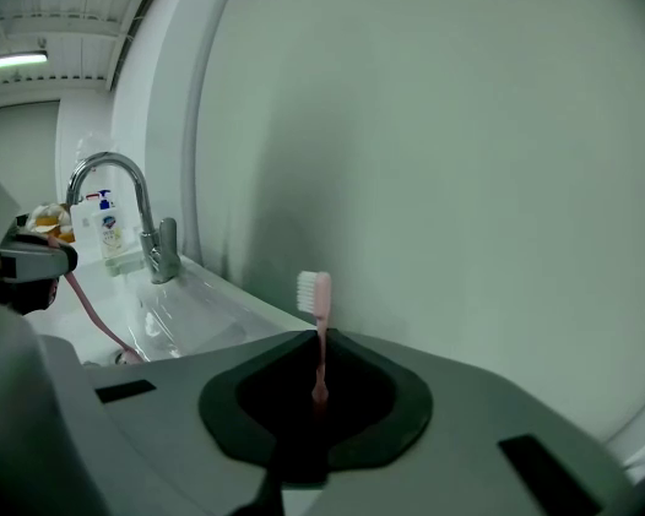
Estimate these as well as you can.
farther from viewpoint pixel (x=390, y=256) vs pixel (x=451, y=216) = pixel (x=390, y=256)
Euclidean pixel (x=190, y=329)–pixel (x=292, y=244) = 23.4 cm
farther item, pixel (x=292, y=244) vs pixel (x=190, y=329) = pixel (x=292, y=244)
